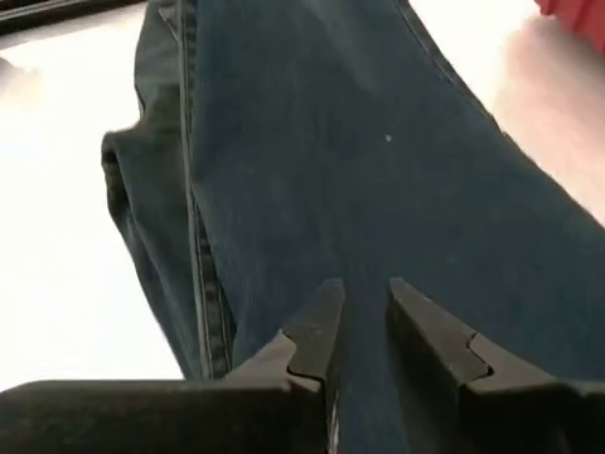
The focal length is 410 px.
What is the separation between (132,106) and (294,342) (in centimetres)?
38.9

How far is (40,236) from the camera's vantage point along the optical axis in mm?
321

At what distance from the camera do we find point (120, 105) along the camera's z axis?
1.318 feet

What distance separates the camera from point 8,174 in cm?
36.9

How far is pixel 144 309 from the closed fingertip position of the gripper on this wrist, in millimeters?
204

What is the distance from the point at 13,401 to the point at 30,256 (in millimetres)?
327

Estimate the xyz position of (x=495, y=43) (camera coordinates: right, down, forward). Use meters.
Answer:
(0.179, -0.170, 0.367)

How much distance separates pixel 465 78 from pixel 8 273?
39.3 centimetres

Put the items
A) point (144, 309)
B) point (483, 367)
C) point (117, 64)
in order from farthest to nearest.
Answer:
1. point (117, 64)
2. point (144, 309)
3. point (483, 367)

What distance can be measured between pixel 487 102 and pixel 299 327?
12.43 inches

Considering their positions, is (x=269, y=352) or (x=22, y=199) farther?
(x=22, y=199)

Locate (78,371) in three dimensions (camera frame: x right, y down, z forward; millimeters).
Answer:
(-136, 88, 253)

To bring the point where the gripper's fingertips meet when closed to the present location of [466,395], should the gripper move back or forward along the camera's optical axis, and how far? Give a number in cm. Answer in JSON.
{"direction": "back", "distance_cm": 5.3}

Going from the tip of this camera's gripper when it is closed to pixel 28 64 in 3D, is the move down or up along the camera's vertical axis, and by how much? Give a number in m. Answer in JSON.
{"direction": "up", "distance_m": 0.201}

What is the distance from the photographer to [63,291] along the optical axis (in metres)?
0.29

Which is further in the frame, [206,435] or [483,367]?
[483,367]

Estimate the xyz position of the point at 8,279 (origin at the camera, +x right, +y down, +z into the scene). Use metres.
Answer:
(-0.212, 0.038, 0.302)

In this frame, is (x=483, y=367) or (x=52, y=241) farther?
(x=52, y=241)

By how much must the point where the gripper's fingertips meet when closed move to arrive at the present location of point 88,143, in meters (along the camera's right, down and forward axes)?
(-0.208, -0.095, 0.268)

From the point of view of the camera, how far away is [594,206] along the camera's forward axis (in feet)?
0.84

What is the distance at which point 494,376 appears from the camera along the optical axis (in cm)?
5.7

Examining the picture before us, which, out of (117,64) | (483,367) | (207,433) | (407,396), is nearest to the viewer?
(207,433)

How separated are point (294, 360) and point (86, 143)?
0.38m

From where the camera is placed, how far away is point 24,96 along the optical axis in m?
0.44

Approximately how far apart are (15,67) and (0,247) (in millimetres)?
266

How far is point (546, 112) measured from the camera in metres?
0.31

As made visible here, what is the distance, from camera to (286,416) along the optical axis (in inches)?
1.37
